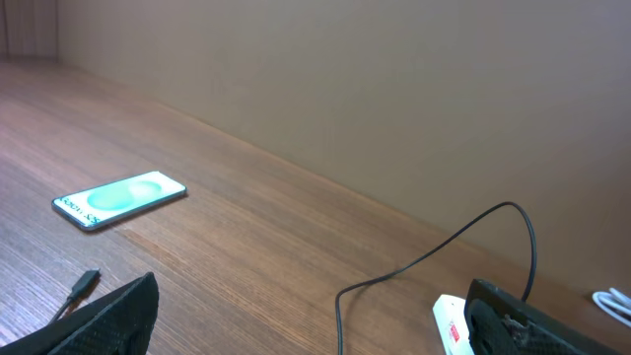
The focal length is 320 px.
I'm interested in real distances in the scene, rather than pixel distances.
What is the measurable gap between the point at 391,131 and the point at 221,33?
1.348 feet

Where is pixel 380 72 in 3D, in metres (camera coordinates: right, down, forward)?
(0.122, -0.187, 0.573)

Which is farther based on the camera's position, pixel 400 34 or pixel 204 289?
pixel 400 34

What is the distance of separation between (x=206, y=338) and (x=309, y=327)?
3.89 inches

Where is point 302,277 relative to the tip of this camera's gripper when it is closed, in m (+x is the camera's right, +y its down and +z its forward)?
(-0.012, 0.085, 0.285)

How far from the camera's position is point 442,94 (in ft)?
1.787

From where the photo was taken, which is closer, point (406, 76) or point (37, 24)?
point (406, 76)

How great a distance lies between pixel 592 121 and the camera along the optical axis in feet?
1.565

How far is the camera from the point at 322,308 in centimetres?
34.6

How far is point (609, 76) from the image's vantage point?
455mm

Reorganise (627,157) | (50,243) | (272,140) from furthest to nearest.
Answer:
(272,140) > (627,157) > (50,243)

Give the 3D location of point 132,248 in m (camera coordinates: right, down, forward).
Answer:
(-0.194, 0.077, 0.343)

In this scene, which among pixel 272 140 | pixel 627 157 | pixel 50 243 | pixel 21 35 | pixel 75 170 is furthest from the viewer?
pixel 21 35

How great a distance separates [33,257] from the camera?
29.7cm

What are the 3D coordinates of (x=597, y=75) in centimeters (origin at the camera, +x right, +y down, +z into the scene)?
(41.5, -14.7, 45.9)

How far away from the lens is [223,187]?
0.512 m

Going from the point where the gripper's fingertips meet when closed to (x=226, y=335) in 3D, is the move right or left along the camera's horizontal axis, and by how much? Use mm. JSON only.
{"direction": "left", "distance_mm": 77}

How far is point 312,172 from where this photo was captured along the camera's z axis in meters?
0.673

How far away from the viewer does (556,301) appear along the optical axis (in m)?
0.493

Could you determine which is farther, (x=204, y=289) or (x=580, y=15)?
(x=580, y=15)

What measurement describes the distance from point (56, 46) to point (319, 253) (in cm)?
93.4

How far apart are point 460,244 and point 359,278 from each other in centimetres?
26.6

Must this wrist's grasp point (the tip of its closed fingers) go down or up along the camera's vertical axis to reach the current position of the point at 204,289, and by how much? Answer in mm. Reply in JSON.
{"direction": "down", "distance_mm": 79}

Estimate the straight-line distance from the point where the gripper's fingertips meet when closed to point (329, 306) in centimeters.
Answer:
27.9

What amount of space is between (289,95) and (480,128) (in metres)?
0.361

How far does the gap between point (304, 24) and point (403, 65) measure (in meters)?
0.203

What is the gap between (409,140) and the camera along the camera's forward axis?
1.924ft
